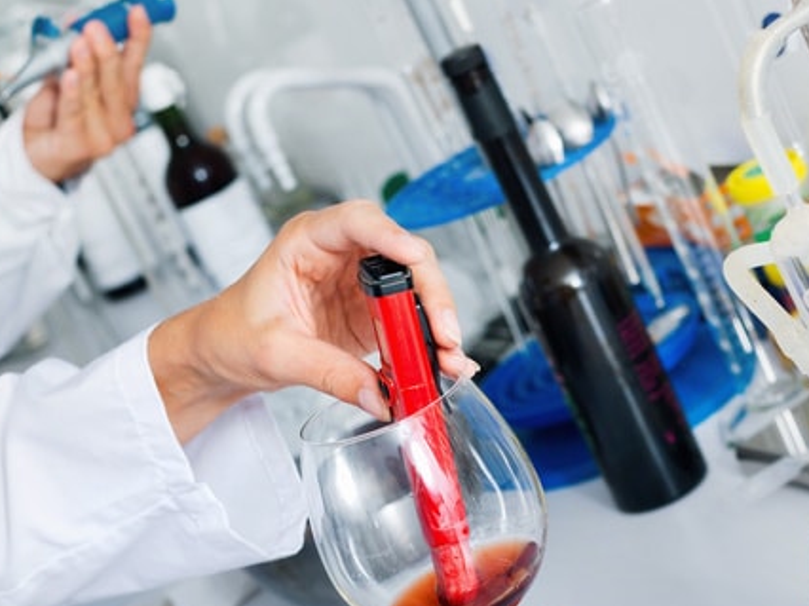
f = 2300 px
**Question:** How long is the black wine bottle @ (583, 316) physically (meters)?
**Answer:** 0.290 meters

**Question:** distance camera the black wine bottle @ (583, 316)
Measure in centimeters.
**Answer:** 132.9 centimeters

